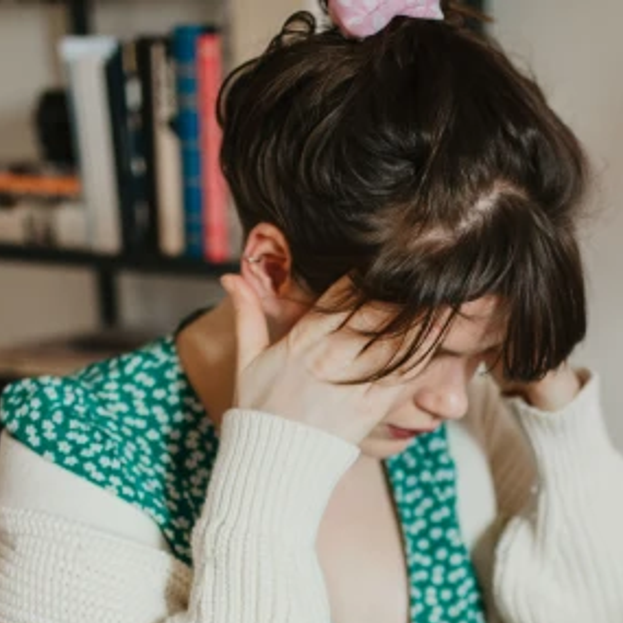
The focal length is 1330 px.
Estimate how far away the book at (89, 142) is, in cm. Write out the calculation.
Edges: (90, 35), (94, 252)
Physical size ≈ 23.5 cm
Apparent size = √((94 − 90)² + (252 − 35)²) = 217 px
Depth = focal length × physical size / apparent size = 1330 × 23.5 / 217 = 144.0 cm
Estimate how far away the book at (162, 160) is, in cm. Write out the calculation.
Edges: (155, 41), (173, 256)
Physical size ≈ 22.9 cm
Apparent size = √((173 − 155)² + (256 − 41)²) = 216 px
Depth = focal length × physical size / apparent size = 1330 × 22.9 / 216 = 141.0 cm
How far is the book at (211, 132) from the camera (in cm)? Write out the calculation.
Edges: (205, 32), (219, 263)
Physical size ≈ 24.0 cm
Apparent size = √((219 − 205)² + (263 − 32)²) = 231 px
Depth = focal length × physical size / apparent size = 1330 × 24.0 / 231 = 138.2 cm
